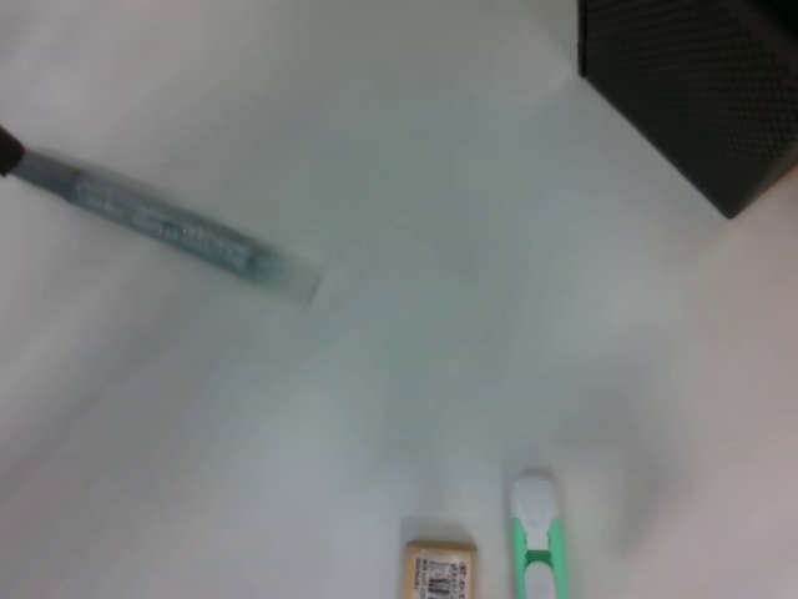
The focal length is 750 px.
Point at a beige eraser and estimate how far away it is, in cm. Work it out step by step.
Pixel: (439, 568)
Edge pixels: (405, 570), (474, 570)
Size in the image = 474 - 405 = 69 px
Physical size ≈ 2.1 cm
Depth = focal length * physical size / size in the image = 750 * 2.1 / 69 = 22.8 cm
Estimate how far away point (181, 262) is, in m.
0.28
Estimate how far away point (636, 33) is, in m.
0.19
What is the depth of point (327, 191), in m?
0.27
